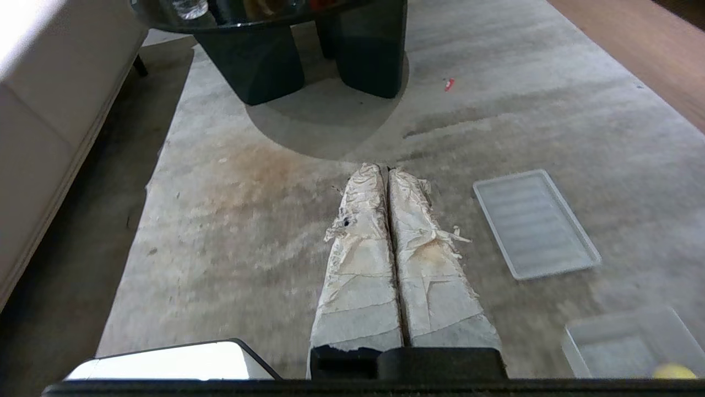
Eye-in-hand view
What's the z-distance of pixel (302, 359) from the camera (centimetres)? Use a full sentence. Relative to the camera, pixel (302, 359) sits at a depth of 71.8 cm.
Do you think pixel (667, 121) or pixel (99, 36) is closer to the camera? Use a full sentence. Comparing how far pixel (667, 121) and pixel (99, 36) are from the camera, the nearer is pixel (667, 121).
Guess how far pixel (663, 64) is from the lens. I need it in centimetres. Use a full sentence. From the viewpoint of this photo, pixel (663, 64) is 107.8 cm away.
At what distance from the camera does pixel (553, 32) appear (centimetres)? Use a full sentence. The camera is separated from pixel (553, 32) by 127.4 cm.
